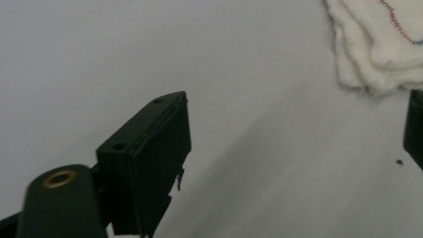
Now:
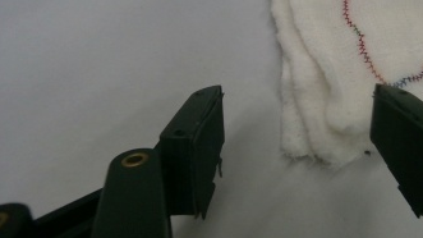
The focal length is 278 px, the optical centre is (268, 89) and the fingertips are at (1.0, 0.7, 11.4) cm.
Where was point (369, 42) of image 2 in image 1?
[398, 14]
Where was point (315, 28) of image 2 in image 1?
[357, 4]
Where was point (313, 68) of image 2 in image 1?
[359, 29]
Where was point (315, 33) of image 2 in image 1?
[358, 7]
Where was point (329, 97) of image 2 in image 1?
[372, 46]
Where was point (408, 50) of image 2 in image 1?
out of view
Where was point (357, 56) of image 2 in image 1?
[389, 23]
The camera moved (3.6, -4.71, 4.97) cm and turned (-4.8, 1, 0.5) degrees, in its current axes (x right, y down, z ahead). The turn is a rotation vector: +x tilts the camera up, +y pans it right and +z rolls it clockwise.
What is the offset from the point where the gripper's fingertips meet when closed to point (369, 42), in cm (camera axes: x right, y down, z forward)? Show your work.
Same point in image 1: (398, 14)
Lens distortion: small
Without the rotation = (398, 14) rotated by (4.8, -1, -0.5) degrees = (395, -12)
Shift in y = -12 - 42 = -54 px
Pixels from centre = -12 - 89 = -101 px
Depth = (focal length * move down - pixels from centre * move ahead) / shift = (278 * (-4.71) - (-101) * 4.97) / (-54) = (-1309.38 - (-501.97)) / (-54) = -807.41 / (-54) = 15.0 cm
Right of the camera = (x - centre x) * depth / focal length = (369 - 268) * 15.0 / 278 = 5.4 cm
Down from the camera = (y - centre y) * depth / focal length = (42 - 89) * 15.0 / 278 = -2.5 cm
Offset = (right, down, depth) - fingertips = (5.4, -2.5, 15.0) - (1.0, 0.7, 11.4) = (4.4, -3.2, 3.6) cm
Would the fingertips close on that exact spot? no
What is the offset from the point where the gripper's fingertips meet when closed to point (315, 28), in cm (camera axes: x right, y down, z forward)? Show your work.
Same point in image 1: (357, 4)
Lens distortion: small
Without the rotation = (357, 4) rotated by (4.8, -1, -0.5) degrees = (353, -22)
Shift in y = -22 - 28 = -50 px
Pixels from centre = -22 - 89 = -111 px
Depth = (focal length * move down - pixels from centre * move ahead) / shift = (278 * (-4.71) - (-111) * 4.97) / (-50) = (-1309.38 - (-551.67)) / (-50) = -757.71 / (-50) = 15.2 cm
Right of the camera = (x - centre x) * depth / focal length = (315 - 268) * 15.2 / 278 = 2.6 cm
Down from the camera = (y - centre y) * depth / focal length = (28 - 89) * 15.2 / 278 = -3.3 cm
Offset = (right, down, depth) - fingertips = (2.6, -3.3, 15.2) - (1.0, 0.7, 11.4) = (1.6, -4.0, 3.8) cm
Would the fingertips close on that exact spot? no
